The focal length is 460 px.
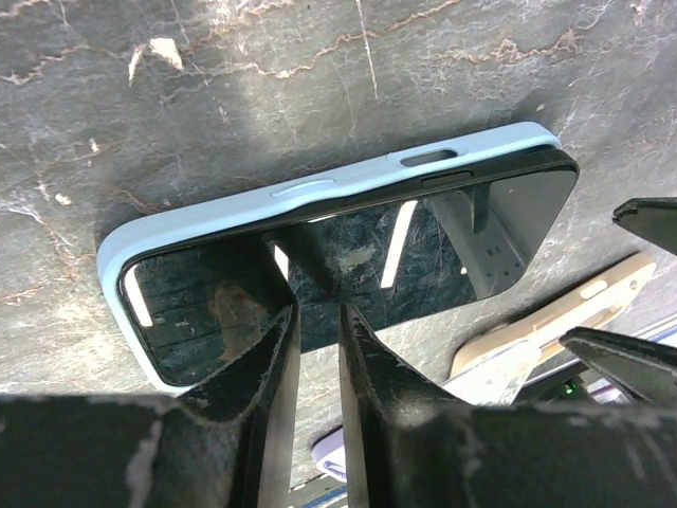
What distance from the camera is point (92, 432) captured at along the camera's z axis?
3.1 cm

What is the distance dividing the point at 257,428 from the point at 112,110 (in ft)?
0.24

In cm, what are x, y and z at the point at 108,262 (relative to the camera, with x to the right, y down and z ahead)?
(-5.6, 0.2, 10.9)

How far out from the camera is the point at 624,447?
32 millimetres

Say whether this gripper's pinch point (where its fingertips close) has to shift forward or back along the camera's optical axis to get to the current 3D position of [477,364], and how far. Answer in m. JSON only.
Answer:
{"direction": "forward", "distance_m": 0.135}

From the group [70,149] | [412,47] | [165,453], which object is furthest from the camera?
[412,47]

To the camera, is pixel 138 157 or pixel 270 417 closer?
pixel 270 417

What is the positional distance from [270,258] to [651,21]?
0.14m

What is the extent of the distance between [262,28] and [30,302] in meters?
0.09

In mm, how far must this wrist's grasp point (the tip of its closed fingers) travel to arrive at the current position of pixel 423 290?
43

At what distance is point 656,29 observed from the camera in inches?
6.07

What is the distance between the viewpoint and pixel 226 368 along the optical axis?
3.57 inches

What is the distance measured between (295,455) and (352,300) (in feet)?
0.60

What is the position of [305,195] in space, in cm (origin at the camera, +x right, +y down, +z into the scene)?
(-0.9, -1.6, 12.3)

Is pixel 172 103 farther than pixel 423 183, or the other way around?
pixel 423 183

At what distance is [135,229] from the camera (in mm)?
113

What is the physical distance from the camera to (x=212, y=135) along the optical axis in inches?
4.30

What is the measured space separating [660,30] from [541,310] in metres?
0.17

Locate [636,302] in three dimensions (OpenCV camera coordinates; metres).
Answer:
(0.256, 0.041, 0.399)

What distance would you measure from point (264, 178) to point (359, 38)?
0.04 meters

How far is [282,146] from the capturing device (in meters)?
0.12

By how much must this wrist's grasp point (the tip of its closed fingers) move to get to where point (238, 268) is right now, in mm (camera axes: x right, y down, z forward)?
(-21, -15, -24)

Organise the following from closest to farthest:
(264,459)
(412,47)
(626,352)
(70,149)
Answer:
(264,459)
(70,149)
(412,47)
(626,352)

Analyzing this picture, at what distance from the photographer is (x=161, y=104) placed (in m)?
0.10

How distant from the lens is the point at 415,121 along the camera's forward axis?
0.14 m

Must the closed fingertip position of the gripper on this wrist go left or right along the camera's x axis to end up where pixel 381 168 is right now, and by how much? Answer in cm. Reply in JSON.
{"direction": "right", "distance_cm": 1.9}

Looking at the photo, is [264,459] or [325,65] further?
[325,65]
